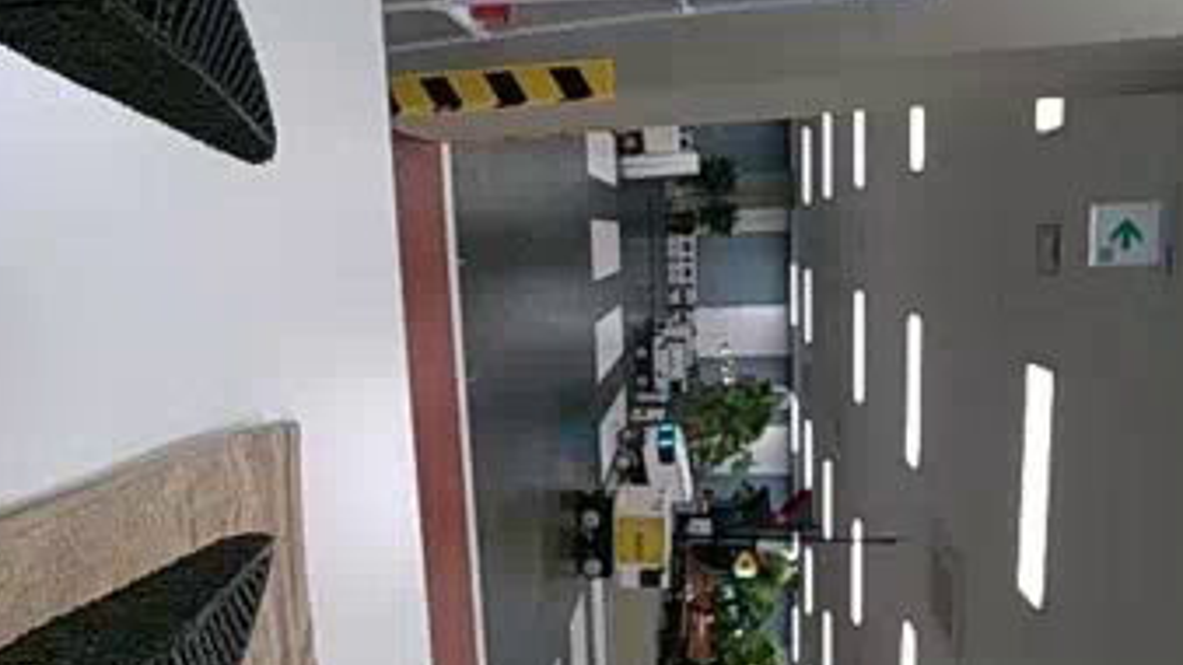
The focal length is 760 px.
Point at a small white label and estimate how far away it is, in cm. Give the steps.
Location: (1128, 225)
Opposite edges: (1127, 204), (1127, 264)
Size in the image = 264 - 204 = 60 px
True size ≈ 21.3 cm
Distance from the camera = focal length · true size / size in the image = 760 · 21.3 / 60 = 269.8 cm
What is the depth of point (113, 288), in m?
0.338
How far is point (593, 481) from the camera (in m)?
6.602
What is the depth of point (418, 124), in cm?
252.8
